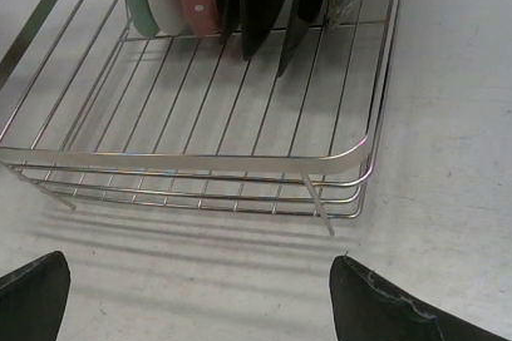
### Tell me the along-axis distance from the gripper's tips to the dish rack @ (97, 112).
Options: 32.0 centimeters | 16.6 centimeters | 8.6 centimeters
32.0 centimeters

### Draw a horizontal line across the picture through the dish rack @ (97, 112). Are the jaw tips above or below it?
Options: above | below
below

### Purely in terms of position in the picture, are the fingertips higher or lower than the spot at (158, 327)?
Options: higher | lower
higher

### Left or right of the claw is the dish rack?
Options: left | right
left

